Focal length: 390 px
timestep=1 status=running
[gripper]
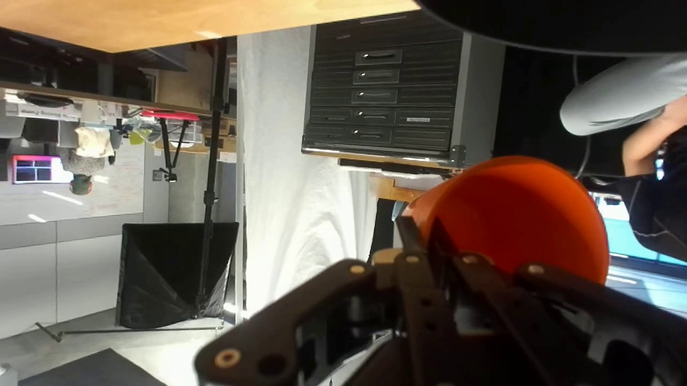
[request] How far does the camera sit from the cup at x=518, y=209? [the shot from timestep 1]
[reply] 0.21 metres
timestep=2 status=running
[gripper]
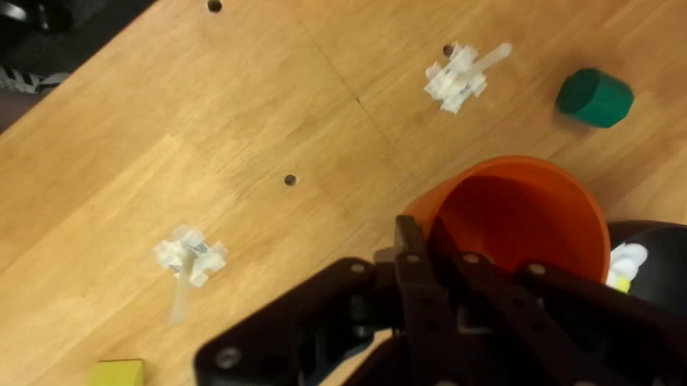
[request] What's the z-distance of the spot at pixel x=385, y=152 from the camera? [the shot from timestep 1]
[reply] 1.50 metres
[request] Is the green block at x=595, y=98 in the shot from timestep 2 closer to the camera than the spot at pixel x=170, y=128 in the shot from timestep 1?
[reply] yes
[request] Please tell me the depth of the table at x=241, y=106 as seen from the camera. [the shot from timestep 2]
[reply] 0.28 metres
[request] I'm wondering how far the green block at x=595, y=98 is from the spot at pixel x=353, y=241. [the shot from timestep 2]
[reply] 0.22 metres
